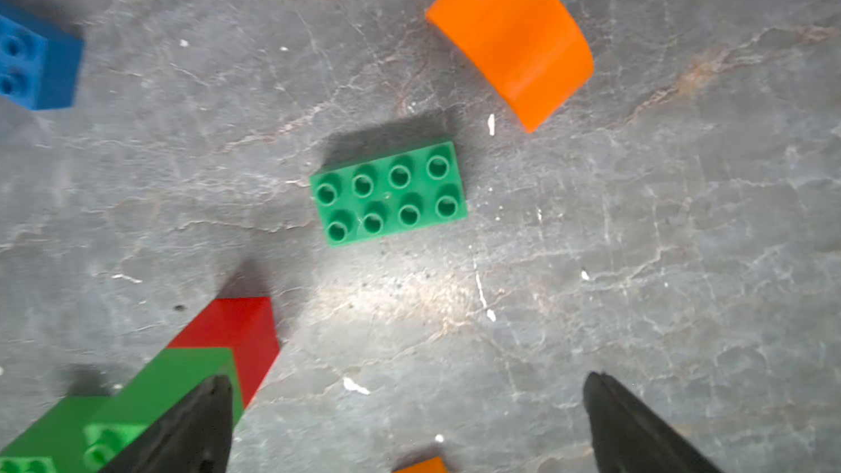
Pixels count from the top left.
Input: How wide should I open the fingers to get around the dark green oblong lego brick located at <385, 196> (meters)? Number only.
Output: 0.03
Input: Determine the length of the dark green oblong lego brick located at <385, 196>. (Unit: meters) Number only.
Output: 0.06
Input: How far from the camera would you say the dark green oblong lego brick located at <385, 196> is (meters)? Number only.
Output: 0.16
